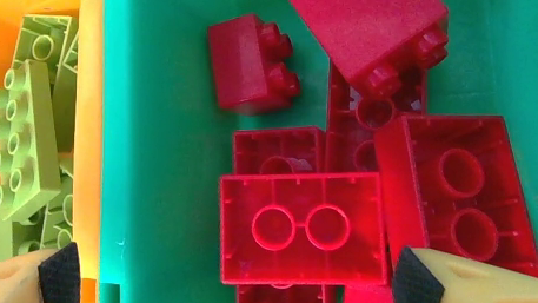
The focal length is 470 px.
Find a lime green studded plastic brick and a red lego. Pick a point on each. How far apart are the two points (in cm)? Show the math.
Lime green studded plastic brick: at (26, 162), depth ≈ 18.8 cm
Red lego: at (369, 8), depth ≈ 12.8 cm
Offset across the image ≈ 13.2 cm
Depth offset = 18.8 - 12.8 = 6.0 cm
Distance = sqrt(offset across the image^2 + depth offset^2) = sqrt(13.2^2 + 6.0^2) = 14.5 cm
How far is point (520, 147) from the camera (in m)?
0.127
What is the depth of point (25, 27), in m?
0.229
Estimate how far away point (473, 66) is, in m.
0.163
